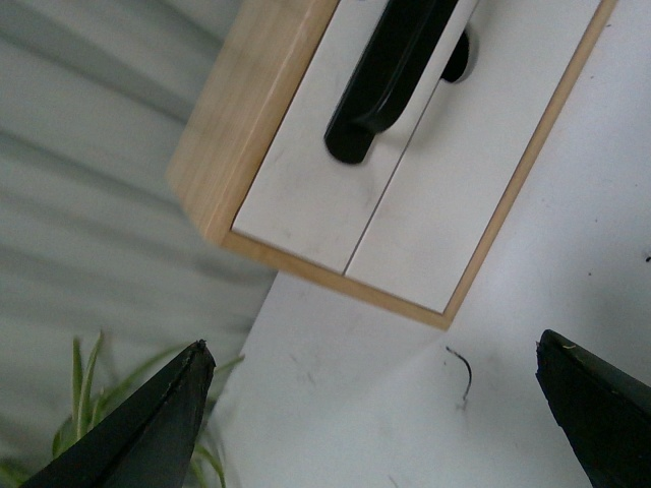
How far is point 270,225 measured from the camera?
0.230m

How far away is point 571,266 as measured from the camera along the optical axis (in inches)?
10.42

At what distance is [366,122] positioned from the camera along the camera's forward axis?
21.8 centimetres

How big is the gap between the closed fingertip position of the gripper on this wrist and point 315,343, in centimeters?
37.3

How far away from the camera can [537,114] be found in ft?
0.986

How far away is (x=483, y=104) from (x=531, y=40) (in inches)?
2.27

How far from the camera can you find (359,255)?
0.263 meters

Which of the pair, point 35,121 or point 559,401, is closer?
point 559,401

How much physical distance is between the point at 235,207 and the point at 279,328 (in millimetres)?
347

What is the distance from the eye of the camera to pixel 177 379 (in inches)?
3.24

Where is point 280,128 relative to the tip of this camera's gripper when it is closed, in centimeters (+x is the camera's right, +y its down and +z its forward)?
(-3.3, -8.6, 11.5)

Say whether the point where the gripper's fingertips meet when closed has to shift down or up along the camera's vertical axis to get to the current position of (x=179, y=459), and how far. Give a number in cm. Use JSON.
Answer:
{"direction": "down", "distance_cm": 2.2}

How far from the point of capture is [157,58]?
0.438 metres

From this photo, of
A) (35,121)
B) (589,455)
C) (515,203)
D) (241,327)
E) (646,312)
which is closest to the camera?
(589,455)

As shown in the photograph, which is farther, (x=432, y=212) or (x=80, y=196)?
(x=80, y=196)

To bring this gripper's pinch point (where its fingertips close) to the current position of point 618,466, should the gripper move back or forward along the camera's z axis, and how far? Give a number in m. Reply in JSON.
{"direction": "back", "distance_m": 0.026}

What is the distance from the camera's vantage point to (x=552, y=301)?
266 millimetres

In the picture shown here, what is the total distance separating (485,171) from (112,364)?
0.490 m

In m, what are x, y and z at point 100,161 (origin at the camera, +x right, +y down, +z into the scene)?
(-0.245, -0.096, 0.438)

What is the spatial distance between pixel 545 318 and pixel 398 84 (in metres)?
0.179

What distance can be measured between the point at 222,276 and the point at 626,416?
522mm

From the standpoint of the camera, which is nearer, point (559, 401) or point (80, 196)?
point (559, 401)

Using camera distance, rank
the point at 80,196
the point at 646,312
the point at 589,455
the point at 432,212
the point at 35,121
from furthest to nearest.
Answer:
1. the point at 80,196
2. the point at 35,121
3. the point at 432,212
4. the point at 646,312
5. the point at 589,455

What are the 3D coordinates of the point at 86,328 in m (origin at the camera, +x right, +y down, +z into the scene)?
(-0.290, 0.096, 0.491)

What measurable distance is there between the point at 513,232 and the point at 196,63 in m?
0.384

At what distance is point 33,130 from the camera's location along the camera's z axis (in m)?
0.406

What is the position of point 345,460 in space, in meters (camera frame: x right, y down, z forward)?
(0.018, 0.190, 0.365)
